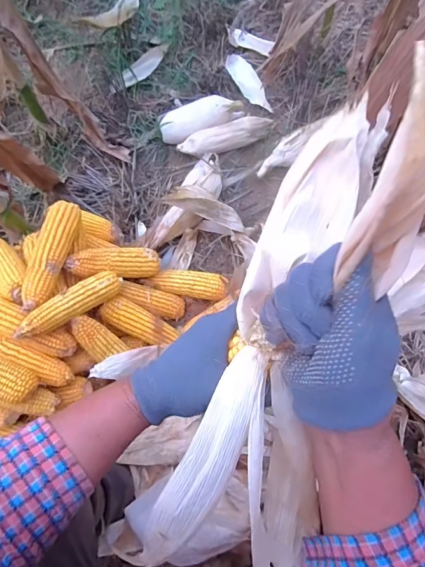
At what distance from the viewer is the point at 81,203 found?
35.29 inches

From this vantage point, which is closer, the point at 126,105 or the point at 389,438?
the point at 389,438

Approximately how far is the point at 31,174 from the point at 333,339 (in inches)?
31.88

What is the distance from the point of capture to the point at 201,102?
96.7cm

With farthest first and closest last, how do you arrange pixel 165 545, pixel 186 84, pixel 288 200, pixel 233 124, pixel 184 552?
pixel 186 84
pixel 233 124
pixel 184 552
pixel 288 200
pixel 165 545

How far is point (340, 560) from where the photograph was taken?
0.811 feet

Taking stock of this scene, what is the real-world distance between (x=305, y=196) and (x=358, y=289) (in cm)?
11.7

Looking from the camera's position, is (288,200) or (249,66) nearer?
(288,200)

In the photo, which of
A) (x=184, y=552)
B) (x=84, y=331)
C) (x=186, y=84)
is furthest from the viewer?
(x=186, y=84)

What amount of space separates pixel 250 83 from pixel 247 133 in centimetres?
19.0

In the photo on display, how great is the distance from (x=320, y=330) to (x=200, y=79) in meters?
1.04

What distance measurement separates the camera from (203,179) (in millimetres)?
905

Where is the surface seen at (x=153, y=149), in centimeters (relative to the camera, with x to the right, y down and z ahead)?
(-16.7, -38.0, 102.9)

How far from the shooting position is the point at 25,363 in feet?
2.15

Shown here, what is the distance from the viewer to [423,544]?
0.23 metres

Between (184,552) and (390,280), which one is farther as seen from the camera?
(184,552)

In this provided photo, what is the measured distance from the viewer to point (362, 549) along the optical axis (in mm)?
232

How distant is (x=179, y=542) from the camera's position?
24.4cm

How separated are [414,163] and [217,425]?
207 millimetres

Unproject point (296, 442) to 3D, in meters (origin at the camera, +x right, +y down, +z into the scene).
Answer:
(0.066, 0.126, 0.290)

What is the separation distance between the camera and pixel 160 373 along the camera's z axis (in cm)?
30.7

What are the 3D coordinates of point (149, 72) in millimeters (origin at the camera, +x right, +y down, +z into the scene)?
(-183, -612, 1052)

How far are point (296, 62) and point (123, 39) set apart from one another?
49.3cm
